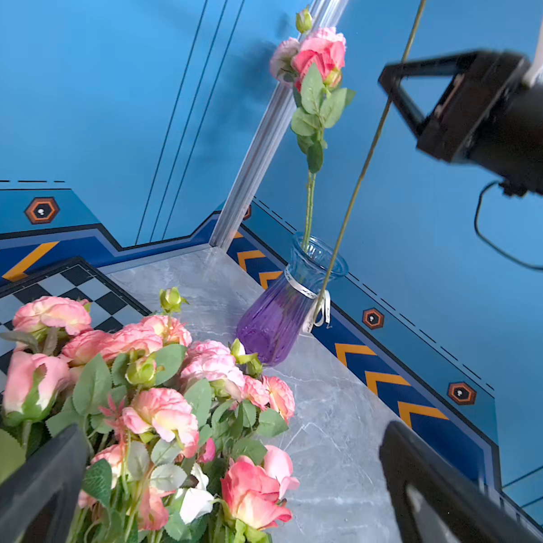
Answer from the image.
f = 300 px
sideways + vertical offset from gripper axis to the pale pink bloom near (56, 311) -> 0.197 metres left / 0.105 metres down.
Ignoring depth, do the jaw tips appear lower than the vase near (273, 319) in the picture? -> Yes.
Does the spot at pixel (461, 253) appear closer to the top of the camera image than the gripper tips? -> Yes.
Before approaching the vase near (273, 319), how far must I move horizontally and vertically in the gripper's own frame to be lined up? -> 0.064 metres right / 0.221 metres down.
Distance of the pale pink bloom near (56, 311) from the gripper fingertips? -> About 0.310 metres.
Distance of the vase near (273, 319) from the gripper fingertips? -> About 0.428 metres.
